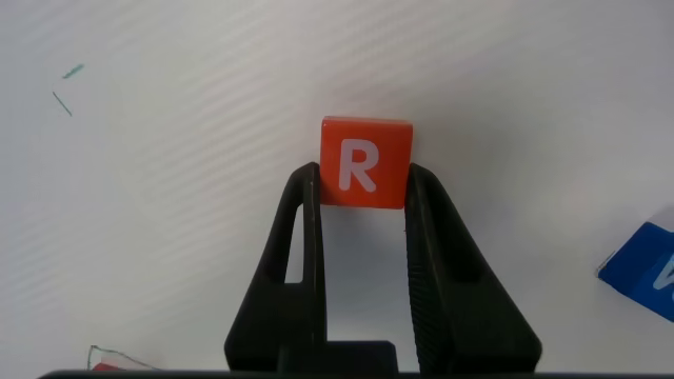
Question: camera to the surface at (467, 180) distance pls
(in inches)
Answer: 5.3 inches.

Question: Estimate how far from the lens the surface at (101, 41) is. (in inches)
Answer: 4.9 inches.

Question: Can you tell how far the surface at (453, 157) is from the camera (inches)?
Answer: 5.2 inches.

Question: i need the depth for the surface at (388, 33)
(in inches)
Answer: 4.7 inches.

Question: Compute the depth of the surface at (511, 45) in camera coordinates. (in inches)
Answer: 4.7 inches.

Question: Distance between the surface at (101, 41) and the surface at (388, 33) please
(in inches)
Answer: 4.1 inches.

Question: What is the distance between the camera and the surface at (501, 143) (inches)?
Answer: 5.1 inches.

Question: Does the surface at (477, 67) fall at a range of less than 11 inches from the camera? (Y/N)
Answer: Y.

